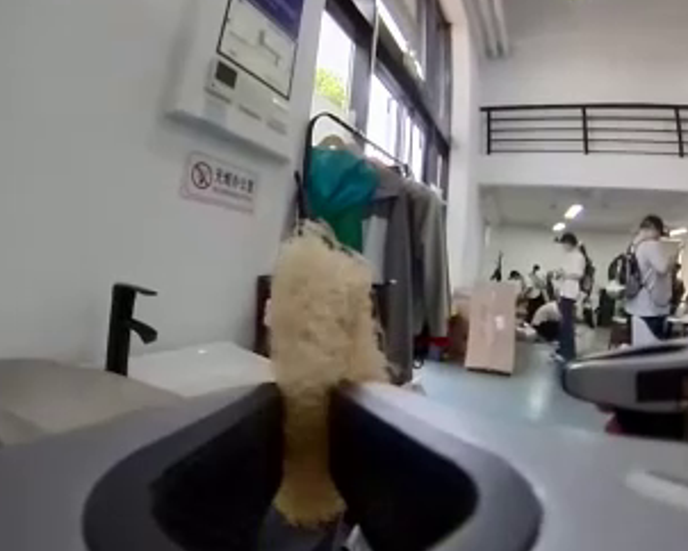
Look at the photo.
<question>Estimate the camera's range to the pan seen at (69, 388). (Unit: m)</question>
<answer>0.413m or so.</answer>
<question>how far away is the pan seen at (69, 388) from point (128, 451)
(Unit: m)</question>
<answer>0.515m</answer>
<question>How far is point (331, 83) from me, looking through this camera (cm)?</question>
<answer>It's roughly 176.7cm from the lens.</answer>
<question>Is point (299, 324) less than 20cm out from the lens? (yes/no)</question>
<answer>yes</answer>
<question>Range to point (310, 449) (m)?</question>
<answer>Roughly 0.113m from the viewpoint.</answer>
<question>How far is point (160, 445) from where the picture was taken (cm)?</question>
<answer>Somewhere near 7.1cm.</answer>
